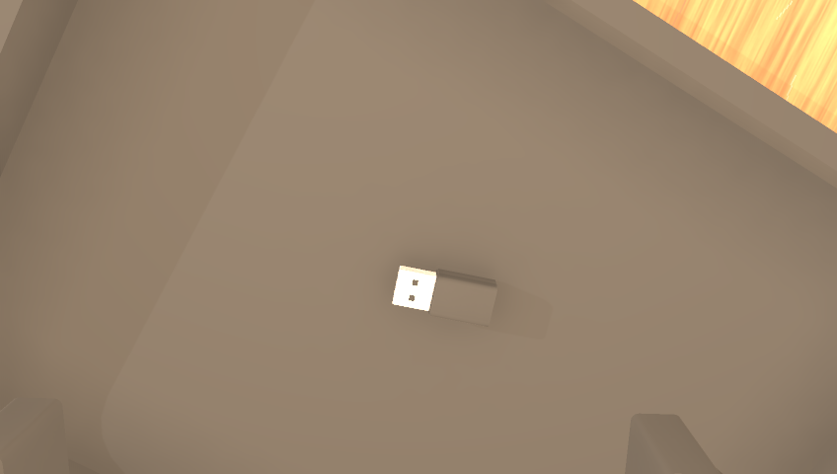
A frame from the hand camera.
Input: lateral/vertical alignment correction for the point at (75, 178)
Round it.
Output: Left 10 centimeters, up 3 centimeters.
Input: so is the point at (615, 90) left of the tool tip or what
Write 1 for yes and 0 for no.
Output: 0
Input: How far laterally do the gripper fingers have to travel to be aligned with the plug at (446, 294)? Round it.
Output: Right 2 centimeters.
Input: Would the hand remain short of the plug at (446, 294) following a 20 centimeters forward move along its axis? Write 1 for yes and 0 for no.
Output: 0
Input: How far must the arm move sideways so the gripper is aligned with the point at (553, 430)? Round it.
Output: Right 6 centimeters.
